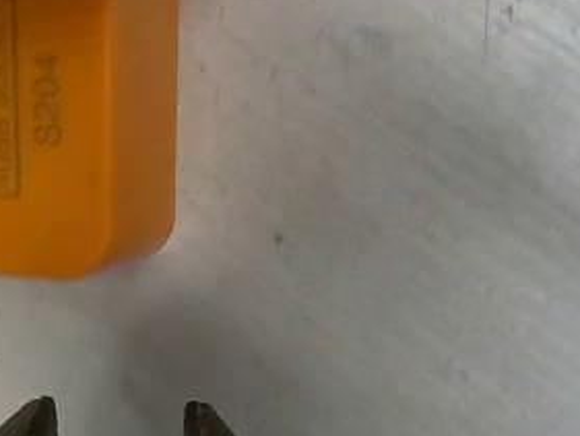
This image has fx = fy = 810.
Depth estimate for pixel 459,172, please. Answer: 0.150 meters
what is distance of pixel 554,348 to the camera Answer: 0.149 meters
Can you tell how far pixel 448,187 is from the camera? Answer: 0.150 meters
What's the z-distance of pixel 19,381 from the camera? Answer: 0.172 meters
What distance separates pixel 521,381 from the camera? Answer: 0.151 meters
